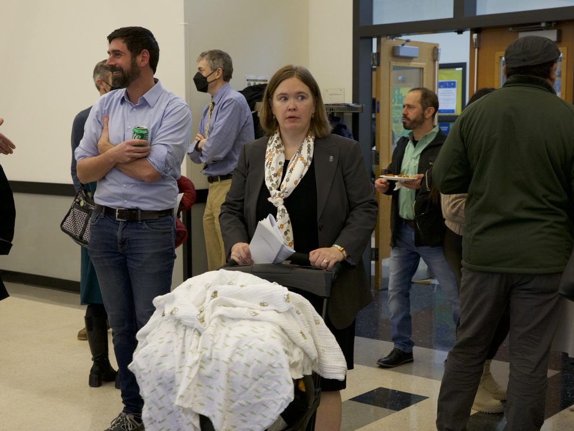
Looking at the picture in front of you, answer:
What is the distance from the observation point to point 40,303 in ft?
21.8

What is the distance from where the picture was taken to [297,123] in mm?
2885

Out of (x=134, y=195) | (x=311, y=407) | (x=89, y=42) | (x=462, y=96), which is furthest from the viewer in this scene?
(x=462, y=96)

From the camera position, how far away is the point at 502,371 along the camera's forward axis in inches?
182

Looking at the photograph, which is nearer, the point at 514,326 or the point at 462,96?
the point at 514,326

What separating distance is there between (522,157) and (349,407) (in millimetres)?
1745

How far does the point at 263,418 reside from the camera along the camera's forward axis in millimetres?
2068

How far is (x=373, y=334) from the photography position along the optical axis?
5.50 meters

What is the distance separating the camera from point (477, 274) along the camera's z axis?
123 inches

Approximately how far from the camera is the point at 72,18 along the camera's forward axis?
6.73 metres

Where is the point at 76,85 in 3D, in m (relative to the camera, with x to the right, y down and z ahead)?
(-1.91, -1.18, 6.77)

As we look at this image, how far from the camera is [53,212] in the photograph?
707 cm

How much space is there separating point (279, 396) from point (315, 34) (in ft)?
18.2

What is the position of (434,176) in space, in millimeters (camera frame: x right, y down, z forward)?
(649, -173, 3284)

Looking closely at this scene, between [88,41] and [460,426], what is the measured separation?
4893 mm

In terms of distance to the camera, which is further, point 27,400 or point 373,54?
point 373,54

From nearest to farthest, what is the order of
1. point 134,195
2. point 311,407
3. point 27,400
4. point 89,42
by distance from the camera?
1. point 311,407
2. point 134,195
3. point 27,400
4. point 89,42

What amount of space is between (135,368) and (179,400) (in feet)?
0.61

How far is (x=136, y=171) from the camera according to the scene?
3.42m

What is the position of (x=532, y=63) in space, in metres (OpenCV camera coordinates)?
(1.00, -0.62, 3.03)

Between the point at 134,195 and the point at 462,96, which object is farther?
the point at 462,96

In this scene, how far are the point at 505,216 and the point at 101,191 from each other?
1.85 m

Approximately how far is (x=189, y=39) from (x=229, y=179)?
1232 mm
